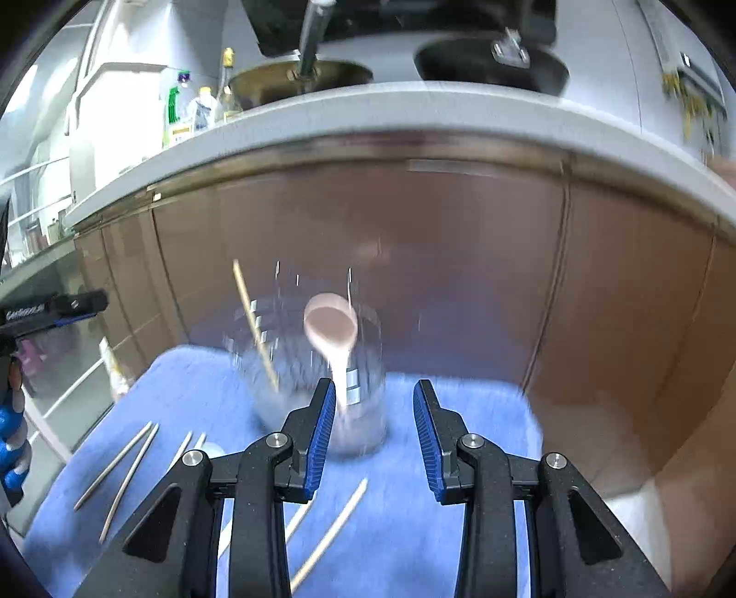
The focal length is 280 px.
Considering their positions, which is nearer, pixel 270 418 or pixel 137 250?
pixel 270 418

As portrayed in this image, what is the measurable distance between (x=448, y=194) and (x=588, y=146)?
0.153 meters

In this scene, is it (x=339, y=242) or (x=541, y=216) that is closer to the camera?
(x=541, y=216)

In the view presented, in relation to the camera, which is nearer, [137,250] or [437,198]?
[437,198]

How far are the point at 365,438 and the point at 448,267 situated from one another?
18.6 cm

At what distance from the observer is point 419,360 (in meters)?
0.344

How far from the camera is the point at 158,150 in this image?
0.451 metres

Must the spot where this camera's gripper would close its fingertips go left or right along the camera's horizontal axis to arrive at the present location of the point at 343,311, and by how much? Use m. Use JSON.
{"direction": "left", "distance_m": 0.026}

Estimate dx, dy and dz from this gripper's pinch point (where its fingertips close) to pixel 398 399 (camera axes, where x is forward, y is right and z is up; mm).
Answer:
(195, 27, -65)

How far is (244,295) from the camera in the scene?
253mm

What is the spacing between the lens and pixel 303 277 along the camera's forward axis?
1.048ft

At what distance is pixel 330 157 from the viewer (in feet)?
0.799

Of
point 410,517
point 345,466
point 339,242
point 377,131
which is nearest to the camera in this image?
point 410,517

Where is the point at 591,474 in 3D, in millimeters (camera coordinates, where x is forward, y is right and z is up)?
(404, 471, -349)

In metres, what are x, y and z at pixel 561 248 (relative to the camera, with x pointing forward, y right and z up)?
(0.237, 0.190, 0.067)

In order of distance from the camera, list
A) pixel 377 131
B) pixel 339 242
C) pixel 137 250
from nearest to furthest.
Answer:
pixel 377 131, pixel 339 242, pixel 137 250

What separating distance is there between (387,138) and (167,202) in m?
0.324

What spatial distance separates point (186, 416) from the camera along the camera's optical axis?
29.2 cm

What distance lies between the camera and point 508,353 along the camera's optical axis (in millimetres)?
312

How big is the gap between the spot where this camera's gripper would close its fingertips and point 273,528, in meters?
0.087

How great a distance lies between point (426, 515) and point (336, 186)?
0.318 metres

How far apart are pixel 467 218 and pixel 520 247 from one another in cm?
6.1

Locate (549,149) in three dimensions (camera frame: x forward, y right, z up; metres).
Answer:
(0.192, 0.162, 0.151)

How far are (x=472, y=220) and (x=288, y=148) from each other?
0.647ft

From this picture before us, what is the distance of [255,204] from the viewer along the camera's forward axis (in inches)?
11.26

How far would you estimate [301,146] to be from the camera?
0.242m

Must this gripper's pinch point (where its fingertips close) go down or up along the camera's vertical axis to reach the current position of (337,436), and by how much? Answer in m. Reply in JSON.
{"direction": "down", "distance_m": 0.077}
